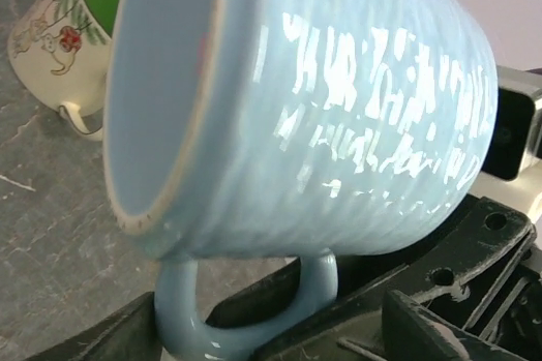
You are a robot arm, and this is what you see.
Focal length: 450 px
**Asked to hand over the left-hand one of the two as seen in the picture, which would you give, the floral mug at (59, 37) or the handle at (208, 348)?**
the floral mug

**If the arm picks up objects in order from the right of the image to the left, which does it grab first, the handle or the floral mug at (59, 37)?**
the handle

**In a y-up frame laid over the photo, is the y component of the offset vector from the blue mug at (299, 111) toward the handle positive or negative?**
negative

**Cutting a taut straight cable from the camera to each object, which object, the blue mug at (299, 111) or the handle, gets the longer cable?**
the handle

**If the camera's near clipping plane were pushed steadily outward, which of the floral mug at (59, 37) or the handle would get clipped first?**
the handle

